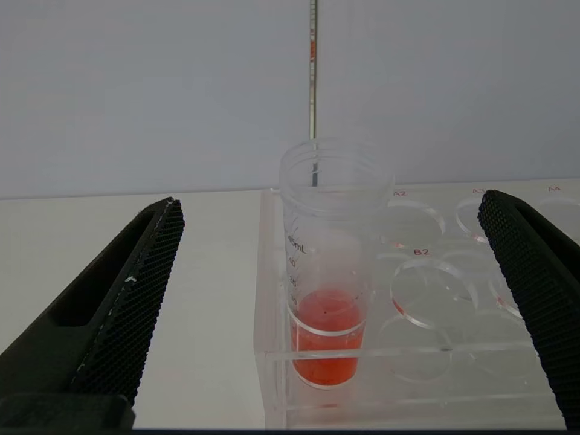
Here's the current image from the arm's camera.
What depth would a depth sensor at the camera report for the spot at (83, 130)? 26.4 cm
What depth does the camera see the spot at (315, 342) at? 13.7 cm
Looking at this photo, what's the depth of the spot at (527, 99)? 25.8 cm
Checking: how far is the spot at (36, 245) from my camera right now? 26.0 cm
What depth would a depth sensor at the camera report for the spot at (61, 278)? 23.8 cm
